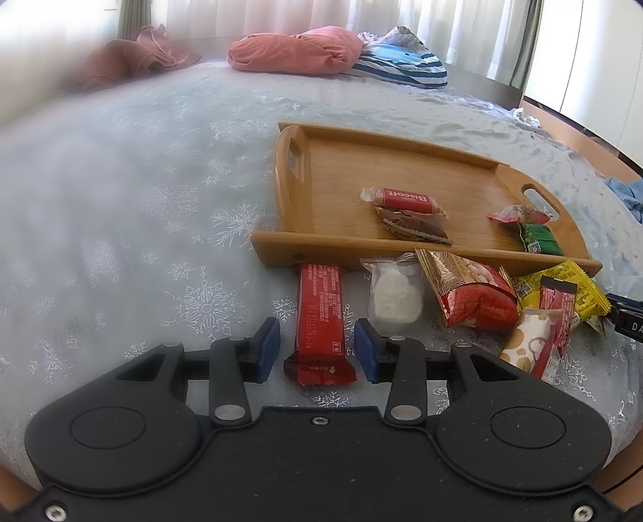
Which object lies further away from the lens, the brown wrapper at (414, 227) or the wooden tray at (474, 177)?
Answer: The wooden tray.
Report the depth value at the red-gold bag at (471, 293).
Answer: Roughly 0.161 m.
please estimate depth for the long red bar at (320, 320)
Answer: It's roughly 0.156 m from the lens.
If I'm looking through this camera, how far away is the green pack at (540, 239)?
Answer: The camera is 0.235 m from the green pack at (540, 239).
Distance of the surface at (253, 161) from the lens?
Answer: I'd estimate 0.308 m.
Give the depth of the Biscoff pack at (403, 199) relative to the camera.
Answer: It's roughly 0.262 m from the lens.
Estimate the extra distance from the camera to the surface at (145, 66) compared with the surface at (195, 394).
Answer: I'd say 0.709 m.
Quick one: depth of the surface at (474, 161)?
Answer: That's 0.411 m.
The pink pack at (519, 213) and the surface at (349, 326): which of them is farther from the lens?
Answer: The farther one is the pink pack at (519, 213).
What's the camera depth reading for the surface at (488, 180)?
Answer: Somewhere near 0.382 m.
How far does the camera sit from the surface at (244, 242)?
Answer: 0.214 m or so.
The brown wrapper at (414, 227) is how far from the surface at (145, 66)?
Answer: Just about 1.184 m.
